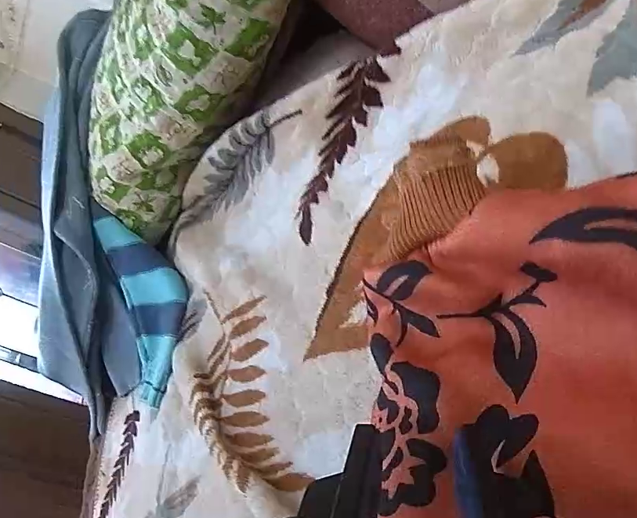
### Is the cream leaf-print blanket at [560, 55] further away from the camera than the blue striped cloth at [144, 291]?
no

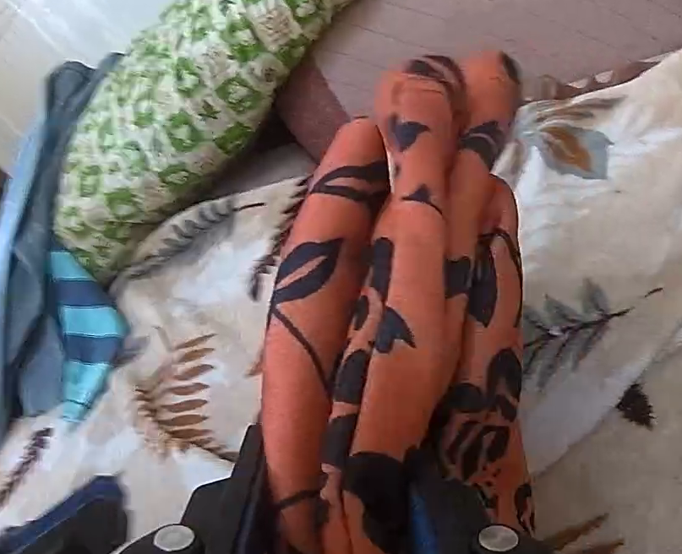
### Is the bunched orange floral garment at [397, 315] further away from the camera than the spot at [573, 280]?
no

